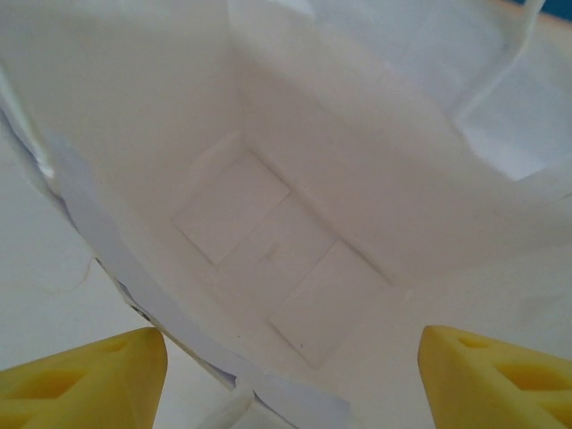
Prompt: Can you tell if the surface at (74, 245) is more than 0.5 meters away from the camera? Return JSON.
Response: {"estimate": false}

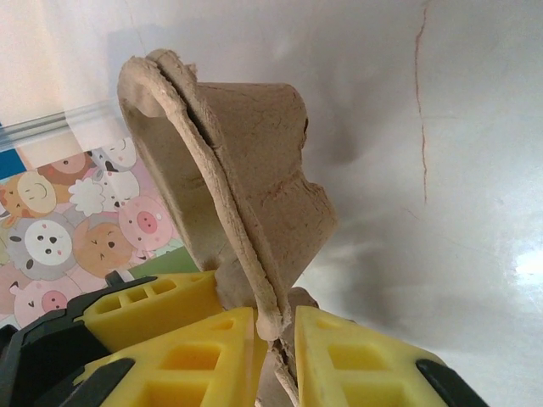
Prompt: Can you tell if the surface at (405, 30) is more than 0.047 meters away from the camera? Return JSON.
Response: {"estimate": true}

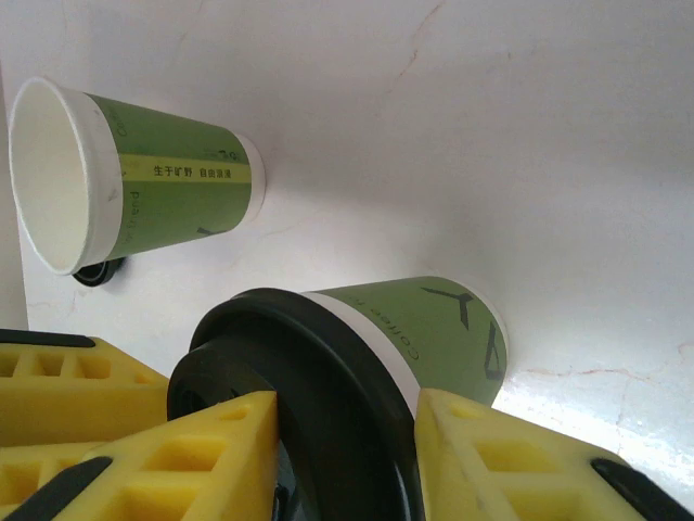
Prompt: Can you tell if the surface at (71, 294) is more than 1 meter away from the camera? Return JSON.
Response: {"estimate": false}

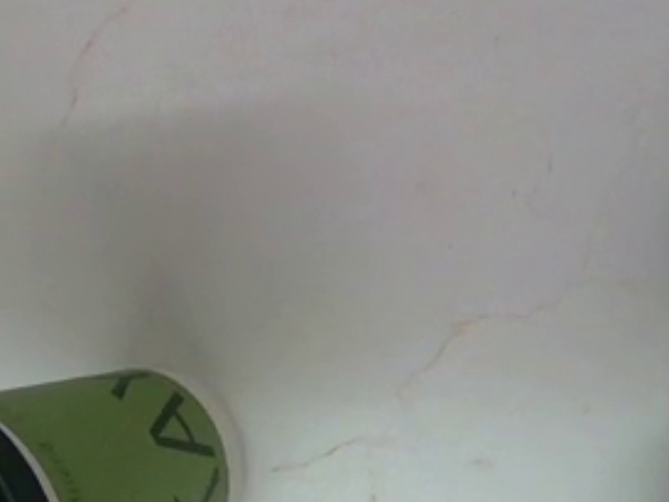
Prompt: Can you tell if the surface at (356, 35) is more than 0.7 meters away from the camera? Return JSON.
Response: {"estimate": false}

